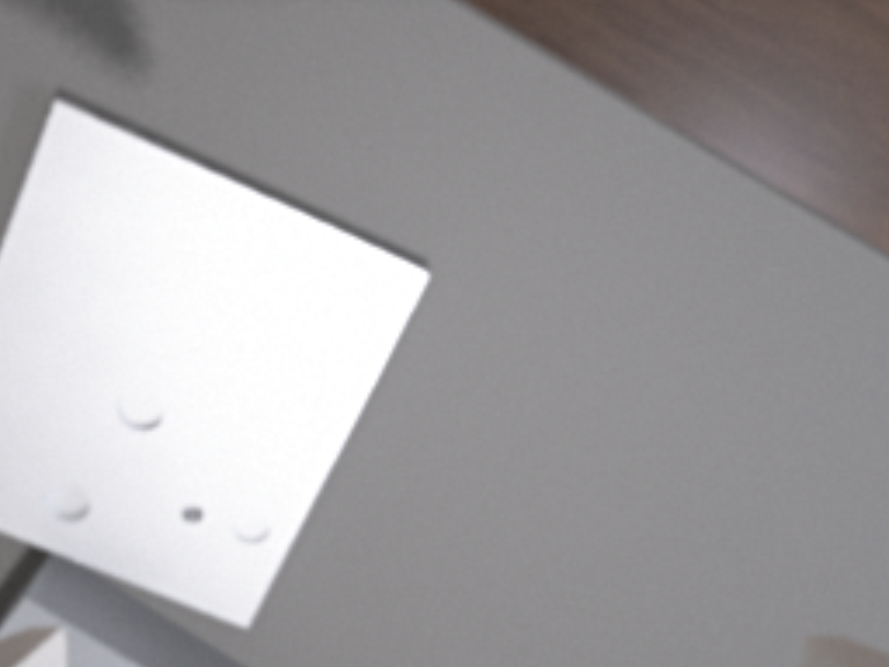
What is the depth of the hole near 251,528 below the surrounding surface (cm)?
~0.3 cm
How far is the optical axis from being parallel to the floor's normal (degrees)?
~20°
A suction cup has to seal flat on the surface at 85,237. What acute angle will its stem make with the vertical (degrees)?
~0°
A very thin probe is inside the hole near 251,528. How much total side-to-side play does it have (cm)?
~1.4 cm
